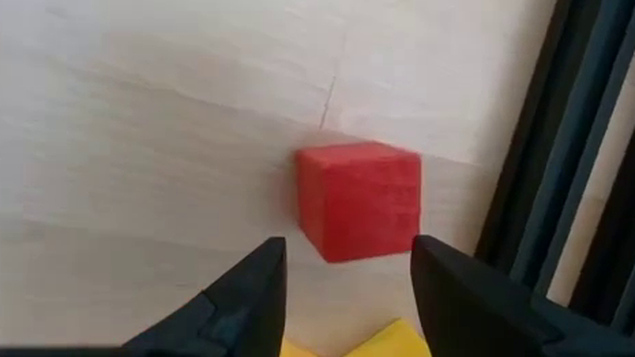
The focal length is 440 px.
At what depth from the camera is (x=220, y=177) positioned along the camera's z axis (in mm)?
143

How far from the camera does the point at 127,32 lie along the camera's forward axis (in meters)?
0.126

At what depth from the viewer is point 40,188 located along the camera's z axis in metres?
0.129

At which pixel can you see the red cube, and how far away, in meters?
[357,200], 0.124 meters

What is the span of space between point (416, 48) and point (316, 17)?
36 mm

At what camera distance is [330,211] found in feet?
0.401

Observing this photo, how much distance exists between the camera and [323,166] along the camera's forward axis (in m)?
0.121

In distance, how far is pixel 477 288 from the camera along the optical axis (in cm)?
7.6

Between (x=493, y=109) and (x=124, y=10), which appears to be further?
(x=493, y=109)

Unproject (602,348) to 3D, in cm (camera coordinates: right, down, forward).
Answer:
(3.7, 2.2, 5.7)

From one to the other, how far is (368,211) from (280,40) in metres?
0.060

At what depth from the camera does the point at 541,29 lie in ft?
0.530

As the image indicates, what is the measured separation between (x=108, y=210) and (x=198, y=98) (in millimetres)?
45

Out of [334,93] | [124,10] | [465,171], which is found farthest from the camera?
[465,171]

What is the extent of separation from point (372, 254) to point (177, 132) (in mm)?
70

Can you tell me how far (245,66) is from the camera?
137 millimetres

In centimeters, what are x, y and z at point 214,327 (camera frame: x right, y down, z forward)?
(-1.5, 2.2, 6.3)
